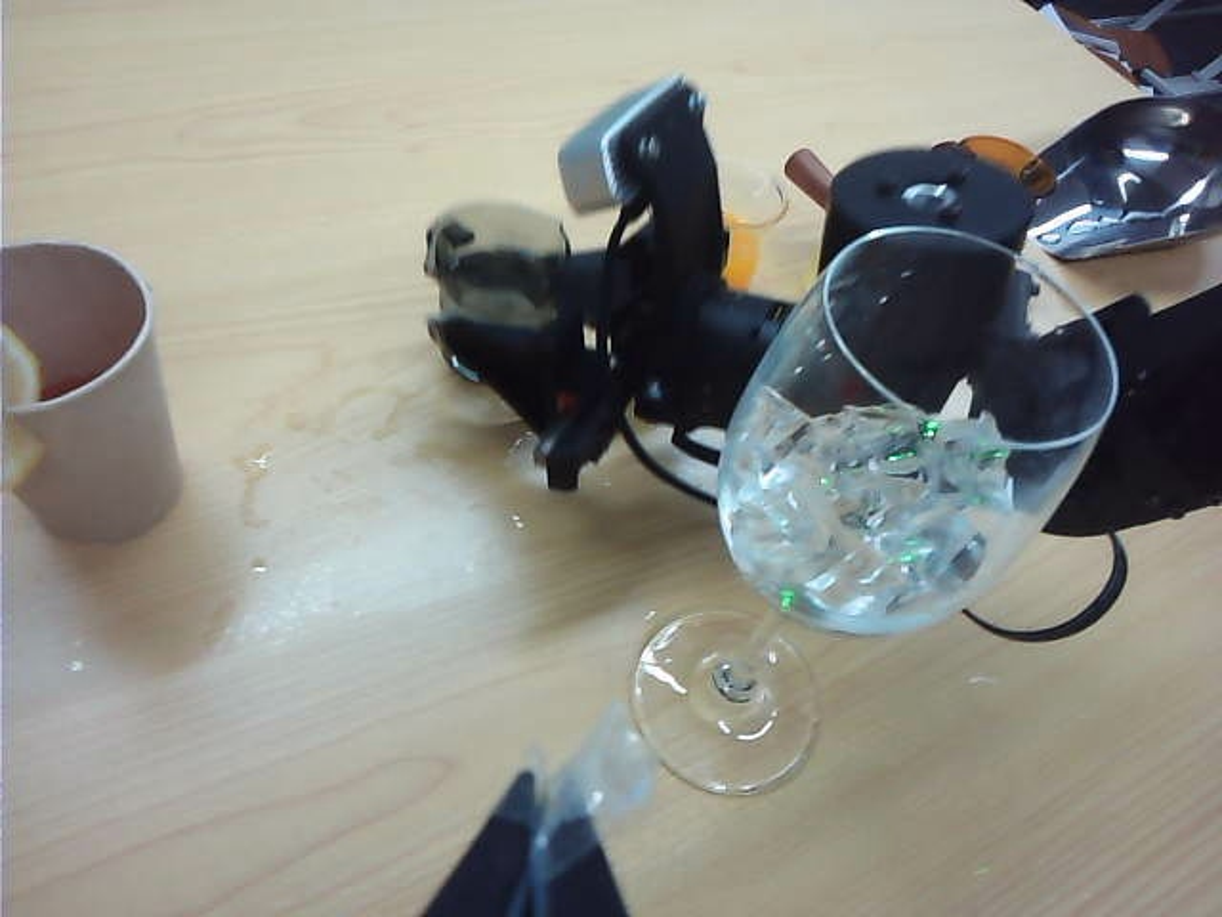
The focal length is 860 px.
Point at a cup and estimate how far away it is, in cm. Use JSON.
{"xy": [104, 482], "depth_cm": 30.0}
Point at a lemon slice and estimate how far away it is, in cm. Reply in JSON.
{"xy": [23, 377], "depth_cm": 26.1}
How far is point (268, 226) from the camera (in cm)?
45.0
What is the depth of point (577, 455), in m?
0.309
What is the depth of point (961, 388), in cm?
22.4
